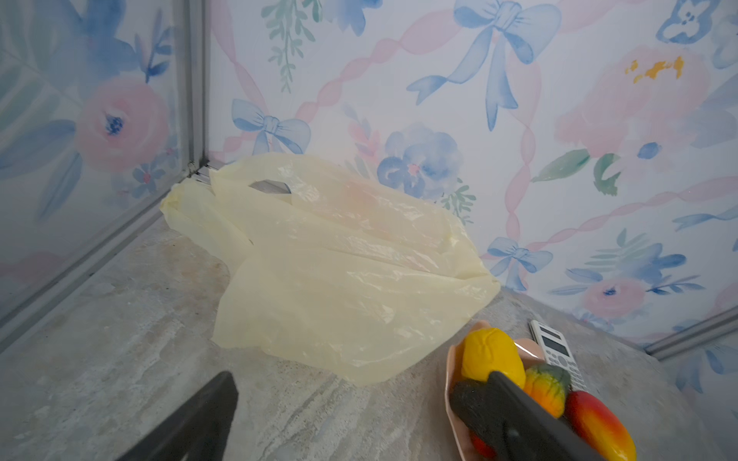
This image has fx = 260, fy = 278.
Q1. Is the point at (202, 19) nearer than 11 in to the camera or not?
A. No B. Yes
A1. A

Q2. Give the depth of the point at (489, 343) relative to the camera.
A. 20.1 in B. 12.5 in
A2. B

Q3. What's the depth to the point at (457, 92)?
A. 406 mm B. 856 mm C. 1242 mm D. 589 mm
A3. A

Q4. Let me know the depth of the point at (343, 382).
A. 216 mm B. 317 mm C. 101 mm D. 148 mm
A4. B

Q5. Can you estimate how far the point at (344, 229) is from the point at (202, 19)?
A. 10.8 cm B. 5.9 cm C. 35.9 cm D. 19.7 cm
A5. C

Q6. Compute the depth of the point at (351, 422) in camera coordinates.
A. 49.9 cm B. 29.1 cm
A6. B

